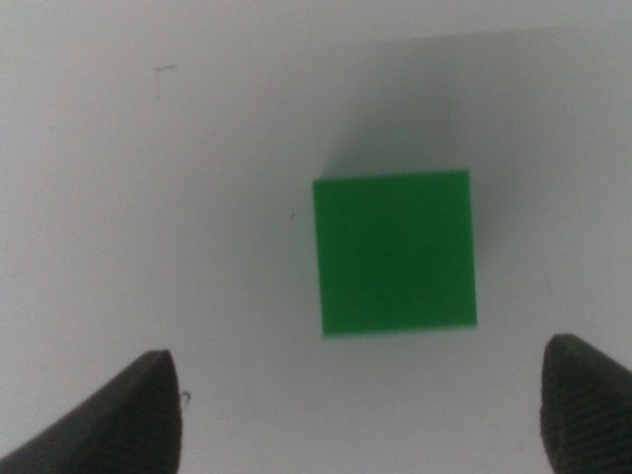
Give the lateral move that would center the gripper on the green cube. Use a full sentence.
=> Centering the tool tip on the green cube calls for a sideways translation of 1.0 centimetres to the right.
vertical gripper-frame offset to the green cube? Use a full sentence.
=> Seen from the wrist camera, the green cube sits off the gripper axis vertically, at 1.0 centimetres up.
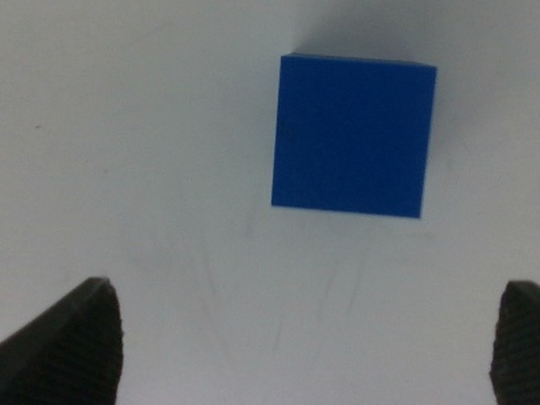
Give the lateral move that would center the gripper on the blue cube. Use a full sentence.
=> Centering the tool tip on the blue cube calls for a sideways translation of 1.9 centimetres to the right.
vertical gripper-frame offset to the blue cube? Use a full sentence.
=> Seen from the wrist camera, the blue cube sits off the gripper axis vertically, at 2.2 centimetres up.
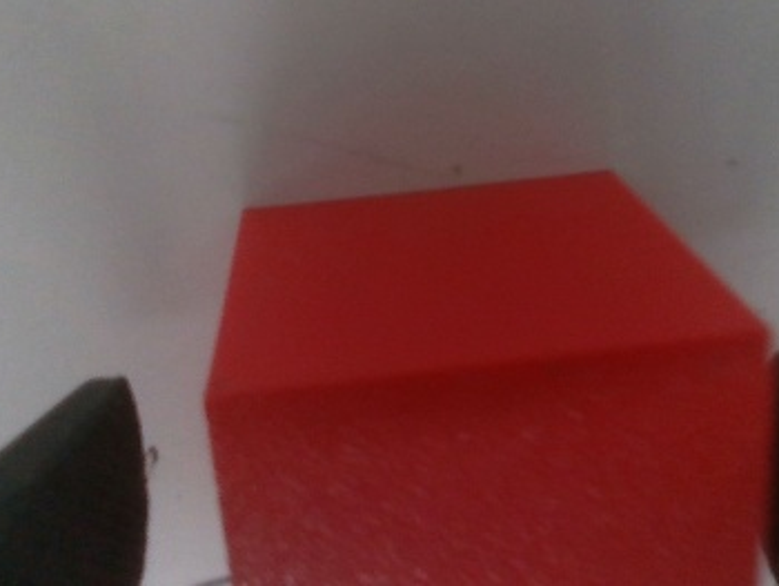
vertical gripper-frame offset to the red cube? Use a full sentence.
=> Seen from the wrist camera, the red cube sits off the gripper axis vertically, at 2.1 centimetres up.
